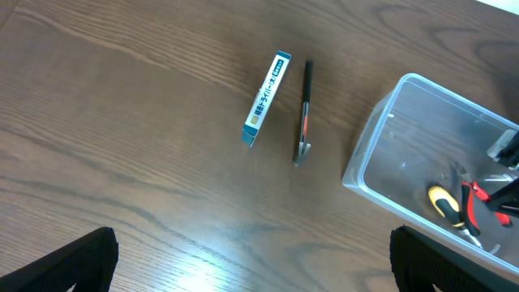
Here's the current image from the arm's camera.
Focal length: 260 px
### To tow the yellow-and-black screwdriver seen at x=446, y=205 toward the nearer side edge of the picture, do you pull it left?
(1) yes
(2) no
(2) no

### Counting pixel columns from the left edge, does the yellow-and-black screwdriver seen at x=446, y=205 come before the middle column?
(1) yes
(2) no
(2) no

